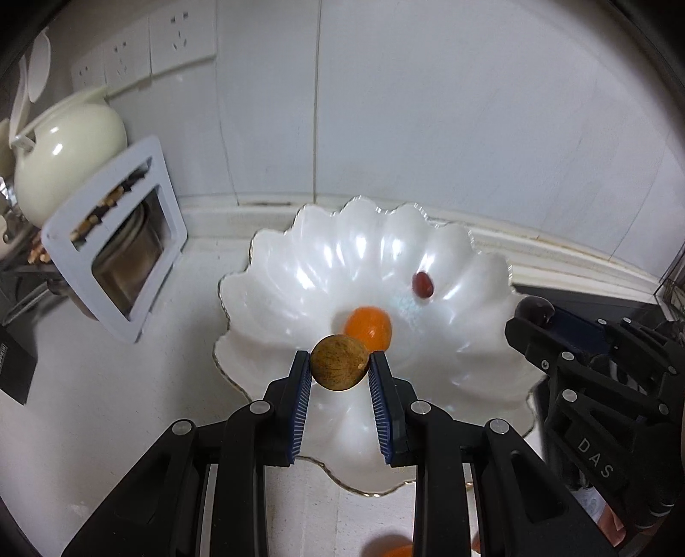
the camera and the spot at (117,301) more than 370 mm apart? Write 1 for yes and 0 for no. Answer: 0
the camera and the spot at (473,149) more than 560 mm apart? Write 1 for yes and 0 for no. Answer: 0
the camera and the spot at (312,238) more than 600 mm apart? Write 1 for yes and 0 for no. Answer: 0
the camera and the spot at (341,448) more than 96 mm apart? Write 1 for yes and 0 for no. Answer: 1
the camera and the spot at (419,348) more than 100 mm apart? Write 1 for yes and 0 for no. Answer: 1
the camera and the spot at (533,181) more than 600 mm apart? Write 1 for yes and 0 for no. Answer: 0
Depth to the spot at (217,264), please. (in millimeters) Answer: roughly 310 mm
